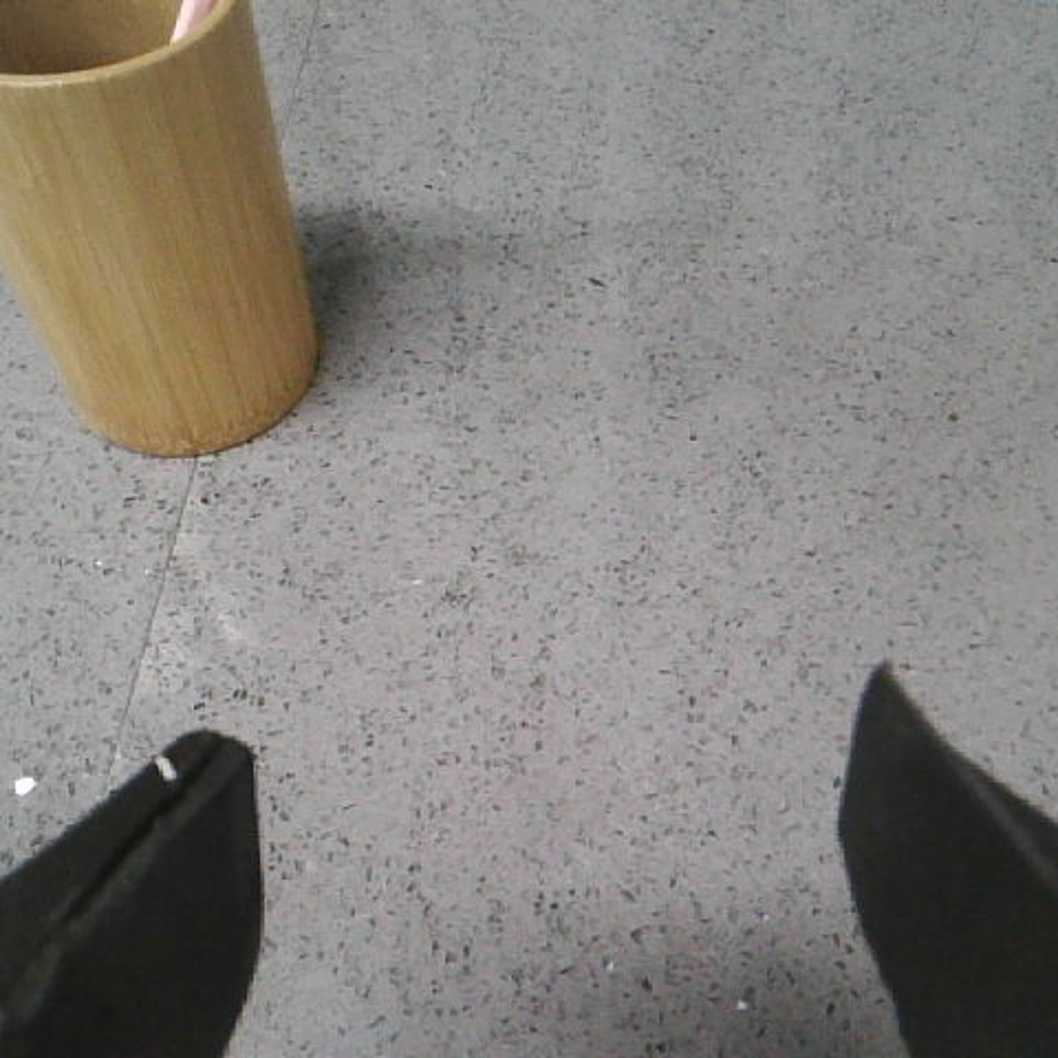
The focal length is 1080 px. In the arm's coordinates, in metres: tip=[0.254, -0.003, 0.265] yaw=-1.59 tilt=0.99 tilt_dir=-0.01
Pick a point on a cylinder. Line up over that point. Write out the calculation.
Cylinder: at (111, 148)
Going straight down, the gripper lands: below the image
Error right in the image ≈ -0.095 m
Error up in the image ≈ 0.168 m
Image right, in the arm's axes = (cos(yaw), sin(yaw)) = (cos(-1.59), sin(-1.59)) = (-0.019, -1.000)
Image up, in the arm's axes = (-sin(yaw), cos(yaw)) = (1.000, -0.019)
Move = error right × image right + error up × image up = -0.095 × (-0.019, -1.000) + 0.168 × (1.000, -0.019) = (0.170, 0.092) m
New position = tip + move = (0.254, -0.003) + (0.170, 0.092) = (0.424, 0.089) m
Distance to move = √(0.170² + 0.092²) = 0.193 m
Lined up before moving (within 0.02 m)? 0.193 ≥ 0.02, so no
